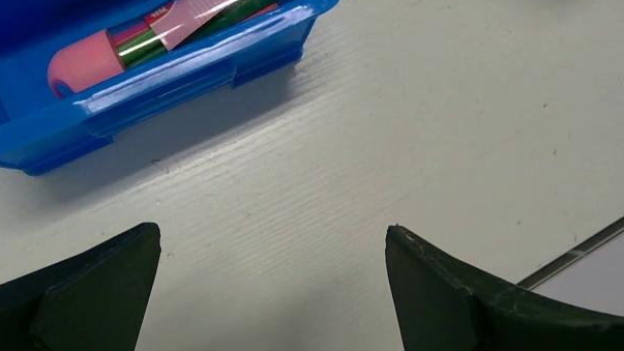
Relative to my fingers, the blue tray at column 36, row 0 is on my left.
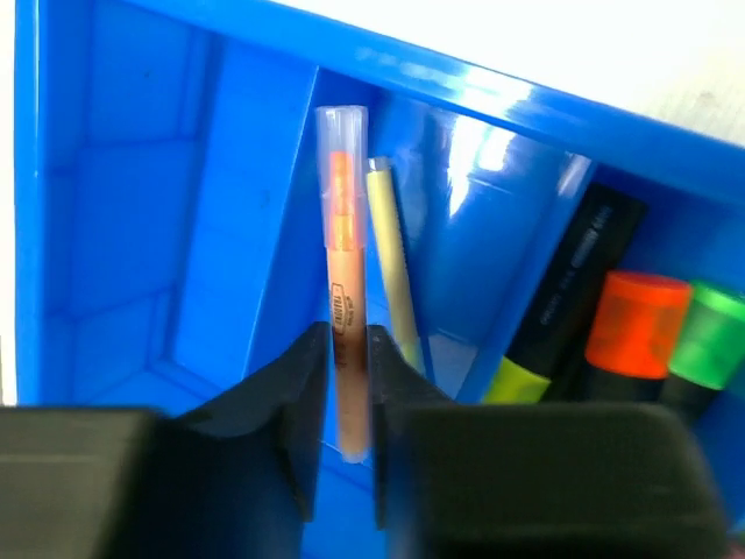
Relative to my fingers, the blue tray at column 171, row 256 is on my left.
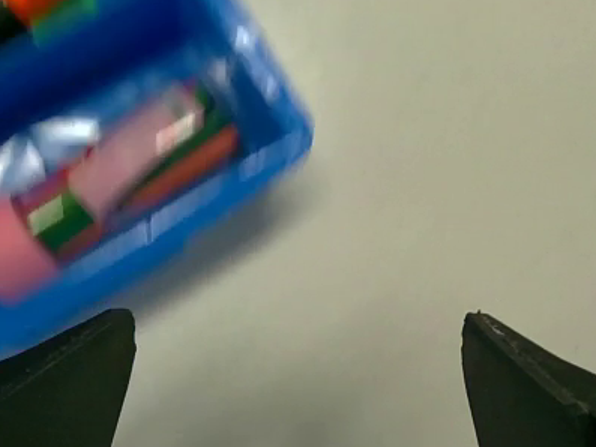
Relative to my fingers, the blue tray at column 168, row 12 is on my left.
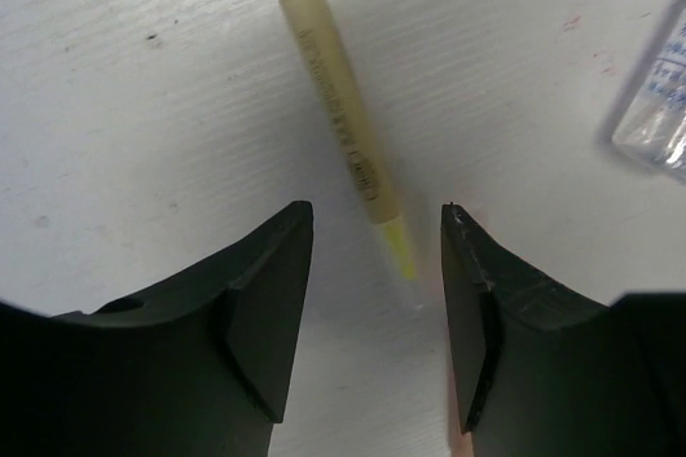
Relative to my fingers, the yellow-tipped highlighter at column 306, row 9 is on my left.
